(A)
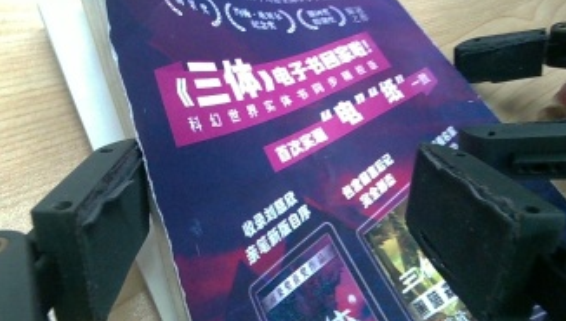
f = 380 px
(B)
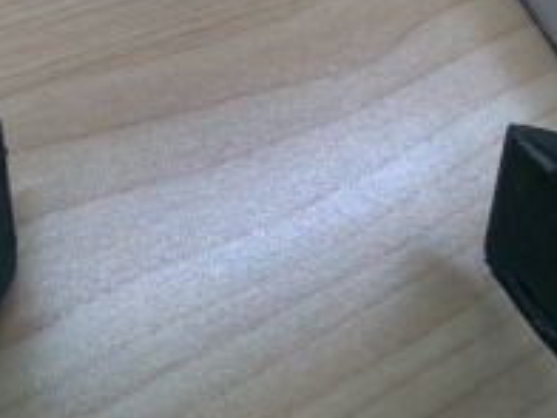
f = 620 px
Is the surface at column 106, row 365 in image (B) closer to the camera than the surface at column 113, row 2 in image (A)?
yes
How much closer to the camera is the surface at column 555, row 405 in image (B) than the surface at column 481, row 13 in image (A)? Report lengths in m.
0.163 m
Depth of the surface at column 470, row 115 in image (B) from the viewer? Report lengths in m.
0.125 m
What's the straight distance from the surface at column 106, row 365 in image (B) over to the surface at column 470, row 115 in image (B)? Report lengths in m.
0.083 m
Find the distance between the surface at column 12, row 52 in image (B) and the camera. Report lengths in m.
0.112 m
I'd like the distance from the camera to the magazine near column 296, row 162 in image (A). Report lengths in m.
0.138 m
